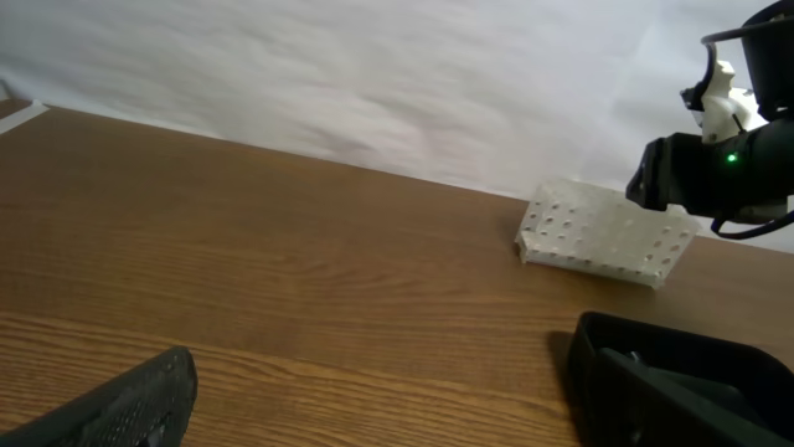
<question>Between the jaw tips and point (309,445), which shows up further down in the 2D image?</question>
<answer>point (309,445)</answer>
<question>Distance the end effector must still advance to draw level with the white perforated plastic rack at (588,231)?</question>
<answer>35.3 centimeters</answer>
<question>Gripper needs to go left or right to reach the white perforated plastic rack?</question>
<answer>right</answer>
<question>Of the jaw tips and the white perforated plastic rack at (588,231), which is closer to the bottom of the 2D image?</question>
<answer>the jaw tips</answer>
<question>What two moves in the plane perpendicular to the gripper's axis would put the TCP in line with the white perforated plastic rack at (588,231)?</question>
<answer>right 20.8 centimeters / down 14.0 centimeters</answer>
